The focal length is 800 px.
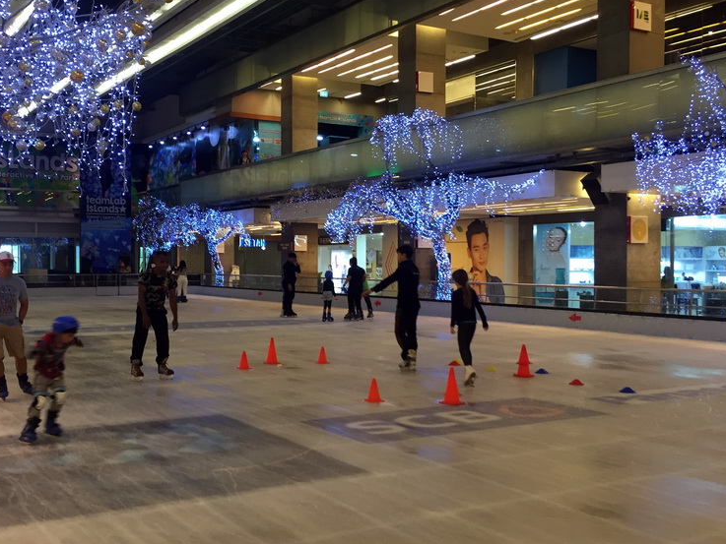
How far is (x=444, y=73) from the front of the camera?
27.1m

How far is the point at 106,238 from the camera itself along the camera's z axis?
42858mm

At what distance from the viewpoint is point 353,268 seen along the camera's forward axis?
22.6 meters

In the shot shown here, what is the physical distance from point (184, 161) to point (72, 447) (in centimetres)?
3993

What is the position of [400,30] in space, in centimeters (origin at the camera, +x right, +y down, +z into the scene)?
(123, -810, 2693)

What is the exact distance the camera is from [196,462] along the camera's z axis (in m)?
6.64

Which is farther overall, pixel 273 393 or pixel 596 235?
pixel 596 235

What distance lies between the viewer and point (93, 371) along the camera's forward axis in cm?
1194

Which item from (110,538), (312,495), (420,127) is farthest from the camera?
(420,127)

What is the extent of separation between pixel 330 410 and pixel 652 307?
12007 mm

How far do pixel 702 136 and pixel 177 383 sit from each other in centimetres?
1236

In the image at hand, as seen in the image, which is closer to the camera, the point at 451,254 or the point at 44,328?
the point at 44,328

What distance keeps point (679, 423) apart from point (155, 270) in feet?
22.0

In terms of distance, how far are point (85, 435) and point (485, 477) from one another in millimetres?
3840

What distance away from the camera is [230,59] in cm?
3718

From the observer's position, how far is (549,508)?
5.56 metres

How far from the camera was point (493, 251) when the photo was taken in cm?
3044

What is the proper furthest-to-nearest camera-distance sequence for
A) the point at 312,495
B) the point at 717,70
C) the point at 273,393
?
the point at 717,70
the point at 273,393
the point at 312,495

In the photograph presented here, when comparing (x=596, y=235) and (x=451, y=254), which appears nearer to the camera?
(x=596, y=235)

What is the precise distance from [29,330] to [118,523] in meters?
14.6

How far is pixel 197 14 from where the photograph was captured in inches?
753

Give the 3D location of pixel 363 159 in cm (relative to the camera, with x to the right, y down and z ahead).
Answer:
(2, -397, 2836)

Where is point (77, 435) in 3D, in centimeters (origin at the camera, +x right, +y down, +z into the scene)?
(-275, 158, 756)
